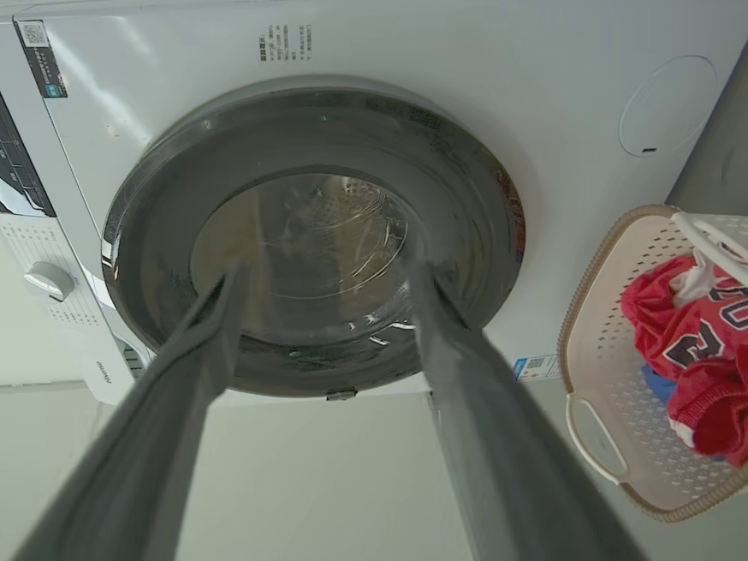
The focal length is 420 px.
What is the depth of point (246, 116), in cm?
35.3
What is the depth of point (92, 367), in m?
0.647
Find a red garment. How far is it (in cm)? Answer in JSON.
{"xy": [737, 384], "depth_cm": 37.9}
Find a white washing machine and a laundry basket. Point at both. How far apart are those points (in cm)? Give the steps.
White washing machine: pixel (311, 116), depth ≈ 36.1 cm
Laundry basket: pixel (676, 482), depth ≈ 44.4 cm
Difference across the image ≈ 54.4 cm
Depth difference = 44.4 − 36.1 = 8.3 cm
Straight-line distance = √(difference across the image² + depth difference²) = √(54.4² + 8.3²) = 55.0 cm
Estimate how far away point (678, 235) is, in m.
0.456
